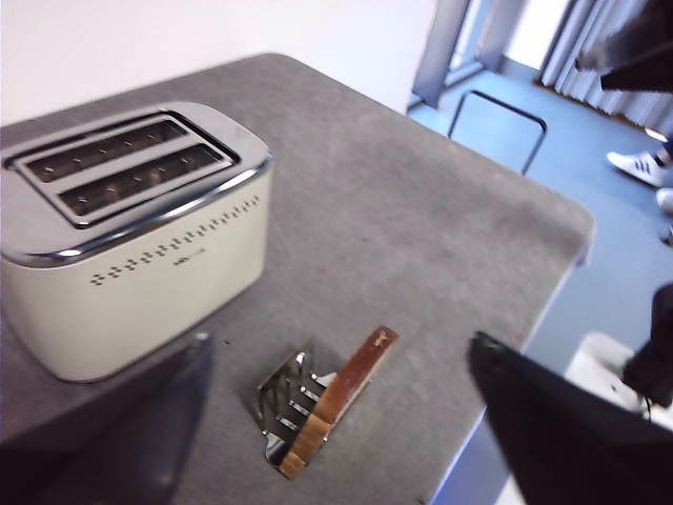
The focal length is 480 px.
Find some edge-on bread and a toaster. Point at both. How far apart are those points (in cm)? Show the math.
Edge-on bread: pixel (352, 380), depth ≈ 35.2 cm
Toaster: pixel (138, 264), depth ≈ 38.6 cm
Difference across the image ≈ 19.2 cm
Depth difference = 38.6 − 35.2 = 3.4 cm
Straight-line distance = √(difference across the image² + depth difference²) = √(19.2² + 3.4²) = 19.5 cm
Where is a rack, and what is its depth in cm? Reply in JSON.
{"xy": [286, 404], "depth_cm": 47.7}
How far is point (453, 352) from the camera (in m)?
0.559
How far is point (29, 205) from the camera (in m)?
0.361
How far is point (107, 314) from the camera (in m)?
0.394
